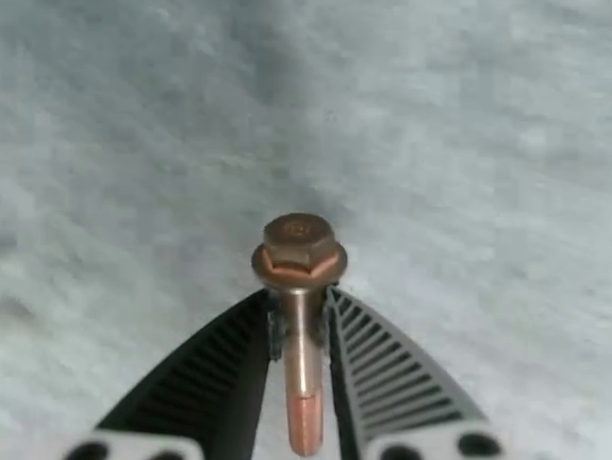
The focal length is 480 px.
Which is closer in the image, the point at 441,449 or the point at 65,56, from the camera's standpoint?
the point at 441,449

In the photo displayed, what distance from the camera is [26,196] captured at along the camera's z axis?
0.148 meters

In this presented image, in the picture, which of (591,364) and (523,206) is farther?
(591,364)

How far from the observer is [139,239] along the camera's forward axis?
5.99 inches

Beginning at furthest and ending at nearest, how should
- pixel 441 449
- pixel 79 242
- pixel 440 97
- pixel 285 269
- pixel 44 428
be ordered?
pixel 44 428 → pixel 79 242 → pixel 440 97 → pixel 285 269 → pixel 441 449

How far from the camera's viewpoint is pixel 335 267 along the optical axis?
10.7 centimetres

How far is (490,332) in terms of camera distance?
0.159 metres

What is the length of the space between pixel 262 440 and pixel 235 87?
133 millimetres

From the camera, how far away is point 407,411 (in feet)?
0.263

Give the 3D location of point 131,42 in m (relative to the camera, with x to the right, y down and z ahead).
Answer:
(-0.046, -0.050, 0.127)

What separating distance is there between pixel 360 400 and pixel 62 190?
112 millimetres

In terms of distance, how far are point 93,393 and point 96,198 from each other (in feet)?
0.261

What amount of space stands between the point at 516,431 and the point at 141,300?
14.2 cm

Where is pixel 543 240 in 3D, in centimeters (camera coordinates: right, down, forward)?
(7.1, 0.3, 14.3)

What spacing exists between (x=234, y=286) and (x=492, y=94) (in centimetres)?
9.6

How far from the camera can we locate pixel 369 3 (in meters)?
0.120

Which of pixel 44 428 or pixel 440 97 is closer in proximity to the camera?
pixel 440 97

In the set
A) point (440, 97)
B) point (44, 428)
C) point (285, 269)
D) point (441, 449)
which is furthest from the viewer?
point (44, 428)

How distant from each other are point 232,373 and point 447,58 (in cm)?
9.3

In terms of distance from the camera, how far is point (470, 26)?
120 mm

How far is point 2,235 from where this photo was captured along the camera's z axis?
0.154 metres

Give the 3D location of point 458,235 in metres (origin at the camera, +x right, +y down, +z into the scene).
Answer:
(0.046, 0.002, 0.144)

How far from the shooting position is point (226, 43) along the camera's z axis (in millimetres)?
126
